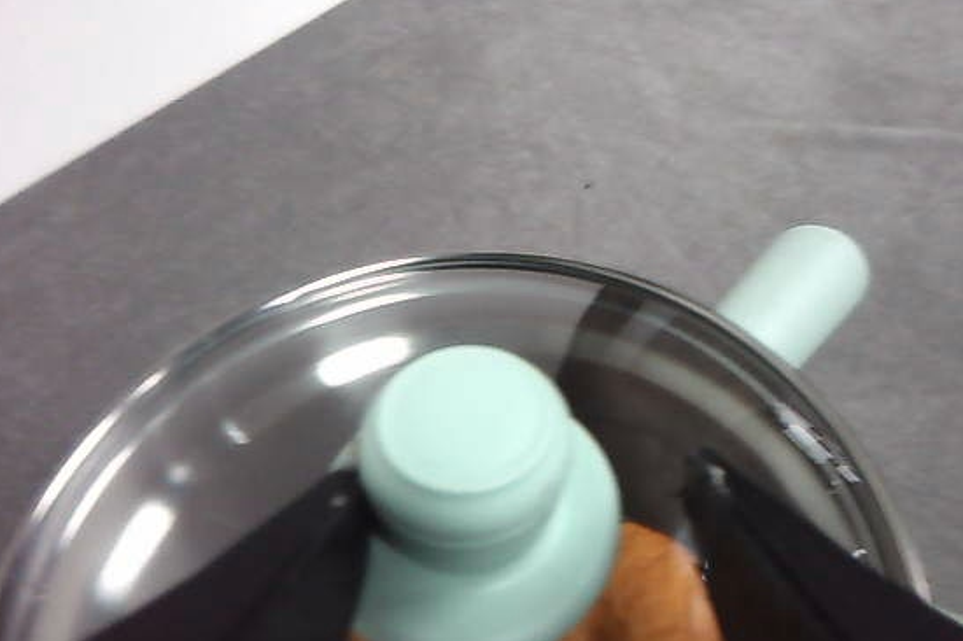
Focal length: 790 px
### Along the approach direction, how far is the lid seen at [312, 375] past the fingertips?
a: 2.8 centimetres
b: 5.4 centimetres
b

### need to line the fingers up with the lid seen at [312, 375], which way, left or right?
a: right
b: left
b

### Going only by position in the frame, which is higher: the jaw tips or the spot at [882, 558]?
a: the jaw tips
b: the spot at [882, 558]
a

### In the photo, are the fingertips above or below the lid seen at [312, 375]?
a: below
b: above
a

